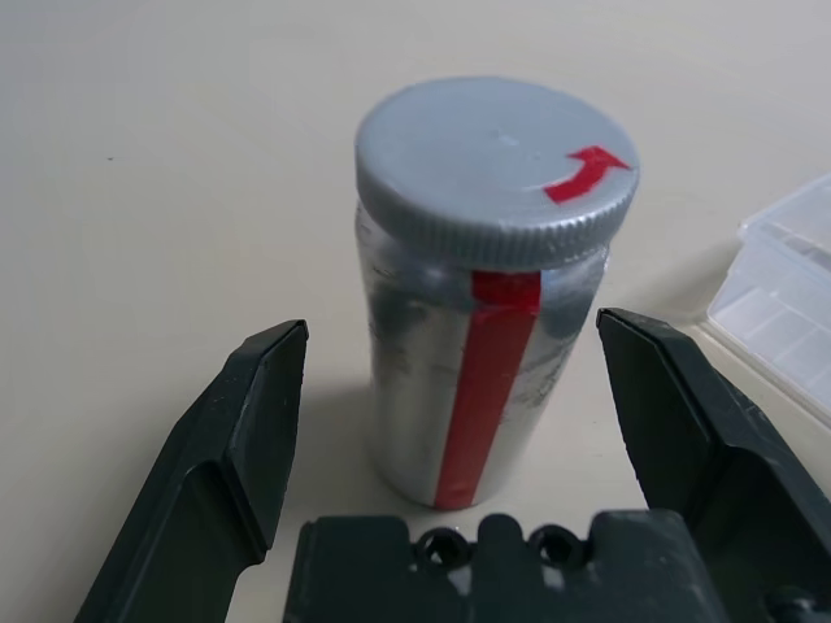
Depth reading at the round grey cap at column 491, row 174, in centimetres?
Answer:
Roughly 7.7 centimeters.
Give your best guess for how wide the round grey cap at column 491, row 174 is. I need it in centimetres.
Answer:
Just about 4.4 centimeters.
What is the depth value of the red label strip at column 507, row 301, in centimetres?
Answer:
Roughly 8.0 centimeters.
